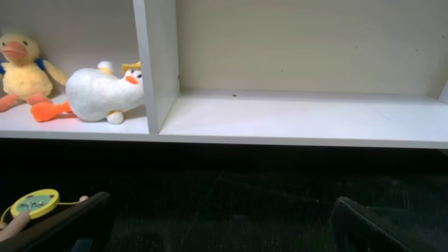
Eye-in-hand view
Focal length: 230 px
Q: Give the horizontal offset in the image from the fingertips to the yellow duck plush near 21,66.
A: Best guess: 33 centimeters left.
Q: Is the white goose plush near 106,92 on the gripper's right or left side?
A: Left, as far as I can tell.
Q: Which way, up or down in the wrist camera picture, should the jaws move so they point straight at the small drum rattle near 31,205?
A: In the picture, down.
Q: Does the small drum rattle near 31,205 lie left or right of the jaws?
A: Going by the photo, left.
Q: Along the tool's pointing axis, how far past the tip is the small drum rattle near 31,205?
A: The small drum rattle near 31,205 is 13 centimeters ahead.
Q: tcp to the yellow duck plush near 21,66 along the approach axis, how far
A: It's 29 centimeters.
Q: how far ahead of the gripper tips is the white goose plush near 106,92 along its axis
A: 23 centimeters forward.
